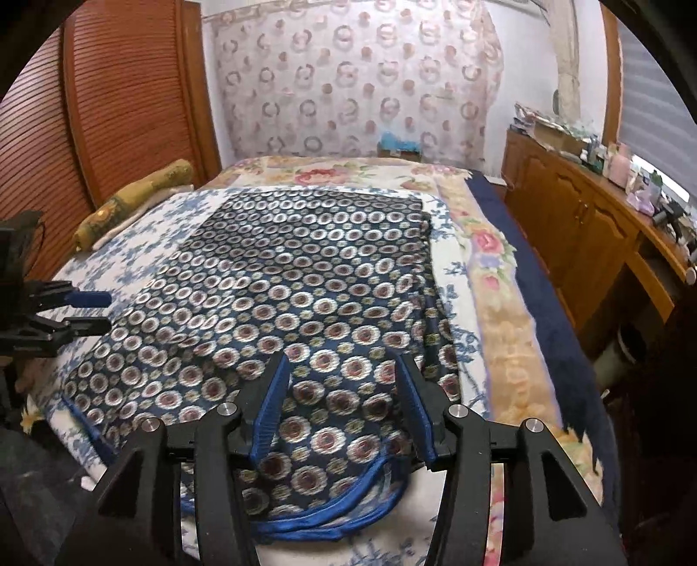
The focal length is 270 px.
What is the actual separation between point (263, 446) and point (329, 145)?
2218 mm

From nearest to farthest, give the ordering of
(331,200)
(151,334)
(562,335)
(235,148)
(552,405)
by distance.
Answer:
(151,334), (331,200), (552,405), (562,335), (235,148)

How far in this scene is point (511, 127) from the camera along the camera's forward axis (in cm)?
149.1

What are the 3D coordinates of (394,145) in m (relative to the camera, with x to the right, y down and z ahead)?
(0.396, -1.067, 1.759)

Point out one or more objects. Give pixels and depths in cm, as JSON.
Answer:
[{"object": "bed", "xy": [501, 331], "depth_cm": 49.4}, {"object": "patterned garment", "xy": [296, 270], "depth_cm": 22.8}]

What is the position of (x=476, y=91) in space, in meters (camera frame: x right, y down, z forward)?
(0.980, -1.439, 1.368)

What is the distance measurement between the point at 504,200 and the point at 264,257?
85.44 inches

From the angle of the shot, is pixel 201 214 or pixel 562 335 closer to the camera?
pixel 201 214

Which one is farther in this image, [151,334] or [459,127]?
[459,127]

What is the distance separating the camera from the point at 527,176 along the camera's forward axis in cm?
135.2

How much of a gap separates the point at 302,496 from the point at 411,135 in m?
2.166

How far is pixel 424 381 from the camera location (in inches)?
3.53

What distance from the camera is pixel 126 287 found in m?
0.248

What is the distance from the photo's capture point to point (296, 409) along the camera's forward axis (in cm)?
13.4

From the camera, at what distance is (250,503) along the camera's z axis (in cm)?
9.3

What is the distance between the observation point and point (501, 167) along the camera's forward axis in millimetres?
1751

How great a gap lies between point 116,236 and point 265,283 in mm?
402

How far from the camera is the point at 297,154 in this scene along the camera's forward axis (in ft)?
6.607
